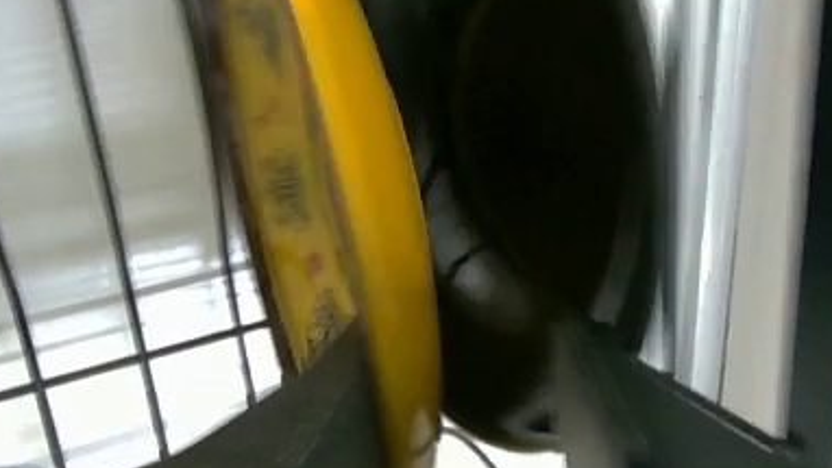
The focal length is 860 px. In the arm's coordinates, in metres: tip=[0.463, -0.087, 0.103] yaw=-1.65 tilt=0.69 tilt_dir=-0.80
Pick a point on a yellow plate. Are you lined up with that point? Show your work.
Yellow plate: at (345, 127)
Going straight down, the gripper lands at: (276, 142)
Gap right in the picture ≈ -0.026 m (as if seen from straight overhead; perspective puts the point's pixel right of the landing spot)
Gap up in the picture ≈ 0.042 m
Picture right, in the arm's axes = (cos(yaw), sin(yaw)) = (cos(-1.65), sin(-1.65)) = (-0.079, -0.997)
Picture up, in the arm's axes = (-sin(yaw), cos(yaw)) = (0.997, -0.079)
Move = gap right * picture right + gap up * picture up = -0.026 * (-0.079, -0.997) + 0.042 * (0.997, -0.079) = (0.044, 0.023) m
Goal = tip + move = (0.463, -0.087) + (0.044, 0.023) = (0.507, -0.064) m
Length of the move = sqrt(0.044^2 + 0.023^2) = 0.050 m
Lined up (within 0.02 m)? 0.050 >= 0.02, so no
